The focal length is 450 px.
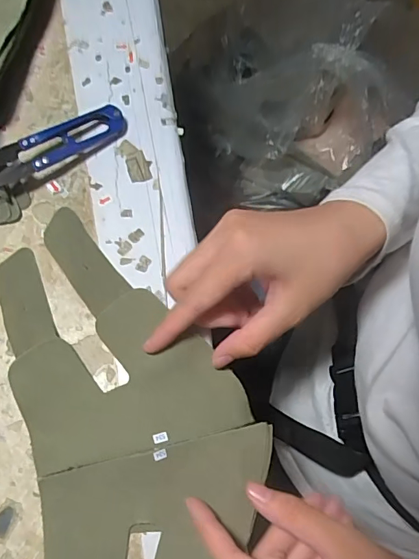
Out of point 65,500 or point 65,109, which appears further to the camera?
point 65,109

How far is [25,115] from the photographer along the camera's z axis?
0.33 metres

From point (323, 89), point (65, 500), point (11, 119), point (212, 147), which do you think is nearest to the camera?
point (65, 500)

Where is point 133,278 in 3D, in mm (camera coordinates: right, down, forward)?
(-51, 3, 294)

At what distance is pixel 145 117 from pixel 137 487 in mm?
247

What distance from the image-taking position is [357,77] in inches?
18.84

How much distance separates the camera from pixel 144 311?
0.28m

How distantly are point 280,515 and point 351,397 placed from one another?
0.14m

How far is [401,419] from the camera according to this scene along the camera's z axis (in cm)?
27.3

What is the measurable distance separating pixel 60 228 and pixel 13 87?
108 mm

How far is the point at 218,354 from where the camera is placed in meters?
0.27

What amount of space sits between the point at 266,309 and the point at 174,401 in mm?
77

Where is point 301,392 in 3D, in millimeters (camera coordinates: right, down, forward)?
(75, 97, 369)

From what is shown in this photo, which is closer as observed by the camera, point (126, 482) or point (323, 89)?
point (126, 482)

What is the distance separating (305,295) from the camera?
0.831ft

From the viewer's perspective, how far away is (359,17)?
521 mm

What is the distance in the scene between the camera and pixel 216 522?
0.22 metres

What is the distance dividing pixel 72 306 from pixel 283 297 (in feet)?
0.43

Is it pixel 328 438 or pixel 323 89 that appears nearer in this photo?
pixel 328 438

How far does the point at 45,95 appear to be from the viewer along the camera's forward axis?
1.106ft

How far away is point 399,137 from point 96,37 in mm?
219

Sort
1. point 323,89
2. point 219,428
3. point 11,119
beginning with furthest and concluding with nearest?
point 323,89, point 11,119, point 219,428

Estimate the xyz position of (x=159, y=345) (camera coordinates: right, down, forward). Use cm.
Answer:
(-3.1, 4.2, 26.4)
